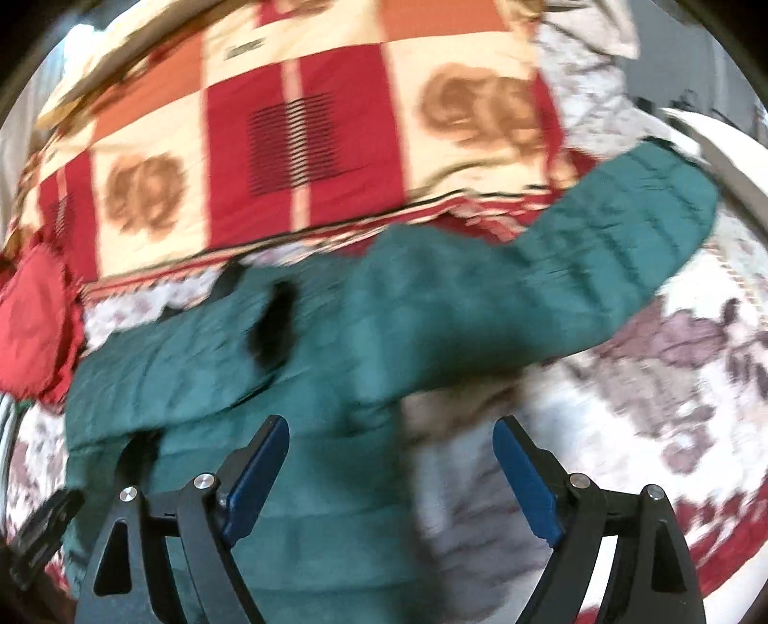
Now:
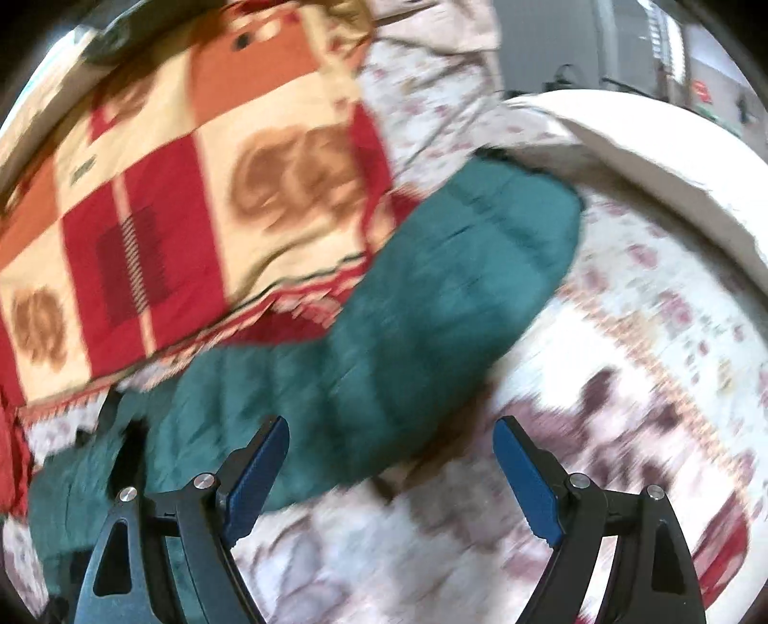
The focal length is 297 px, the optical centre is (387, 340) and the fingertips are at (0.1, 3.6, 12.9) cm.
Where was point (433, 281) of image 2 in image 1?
[627, 213]
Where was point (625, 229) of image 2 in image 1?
[734, 227]
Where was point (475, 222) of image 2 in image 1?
[655, 183]
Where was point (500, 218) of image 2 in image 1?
[672, 186]
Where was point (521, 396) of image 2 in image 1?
[684, 306]
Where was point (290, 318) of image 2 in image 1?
[464, 225]
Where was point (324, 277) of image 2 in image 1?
[505, 198]
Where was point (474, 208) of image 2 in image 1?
[653, 174]
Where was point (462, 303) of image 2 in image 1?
[650, 232]
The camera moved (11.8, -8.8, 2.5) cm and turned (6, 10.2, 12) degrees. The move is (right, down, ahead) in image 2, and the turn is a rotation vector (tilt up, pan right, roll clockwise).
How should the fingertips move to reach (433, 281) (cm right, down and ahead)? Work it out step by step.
In image 1: (627, 213)
Lens distortion: too large to triangulate
Depth ≈ 19.8 cm
Right of the camera ≈ 3.1 cm
Down from the camera ≈ -4.1 cm
Offset = (right, down, depth) - fingertips = (3.1, -4.1, 19.8) - (0.1, 3.6, 12.9) = (3.0, -7.7, 6.9) cm
Between the fingers? no
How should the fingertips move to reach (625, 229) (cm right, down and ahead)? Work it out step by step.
In image 1: (734, 227)
Lens distortion: too large to triangulate
Depth ≈ 17.2 cm
Right of the camera ≈ 19.6 cm
Down from the camera ≈ -9.2 cm
Offset = (right, down, depth) - fingertips = (19.6, -9.2, 17.2) - (0.1, 3.6, 12.9) = (19.5, -12.8, 4.3) cm
Between the fingers? no
